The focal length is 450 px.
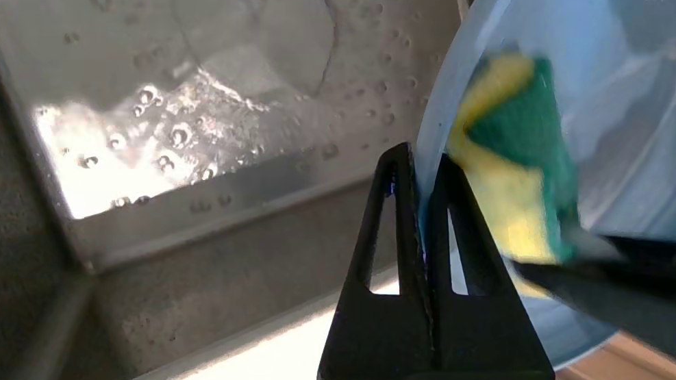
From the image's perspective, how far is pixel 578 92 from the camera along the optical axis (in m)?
0.156

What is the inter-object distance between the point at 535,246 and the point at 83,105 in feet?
1.215

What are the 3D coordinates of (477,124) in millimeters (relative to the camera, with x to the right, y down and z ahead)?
(43, -20, 135)

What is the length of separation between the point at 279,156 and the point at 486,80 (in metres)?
0.338

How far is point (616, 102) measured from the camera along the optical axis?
0.167 metres

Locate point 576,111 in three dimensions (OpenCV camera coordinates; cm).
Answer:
(9.0, -2.9, 16.1)

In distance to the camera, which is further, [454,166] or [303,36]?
[303,36]

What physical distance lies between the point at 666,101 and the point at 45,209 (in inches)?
16.78

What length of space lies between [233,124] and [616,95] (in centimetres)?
34.0

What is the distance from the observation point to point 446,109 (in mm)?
111

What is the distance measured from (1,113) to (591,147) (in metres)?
0.395

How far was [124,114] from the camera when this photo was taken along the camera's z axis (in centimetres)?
39.4

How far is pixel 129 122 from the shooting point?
39.6 centimetres

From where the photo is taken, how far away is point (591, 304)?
0.498 feet

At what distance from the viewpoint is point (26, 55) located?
36.1 cm

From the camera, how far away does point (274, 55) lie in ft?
1.432

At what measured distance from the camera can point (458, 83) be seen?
0.110 m

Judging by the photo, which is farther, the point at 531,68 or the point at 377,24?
the point at 377,24

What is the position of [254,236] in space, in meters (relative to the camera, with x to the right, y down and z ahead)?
(-0.077, 0.043, 0.422)

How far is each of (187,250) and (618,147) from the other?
1.166ft

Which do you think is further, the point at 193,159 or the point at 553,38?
the point at 193,159
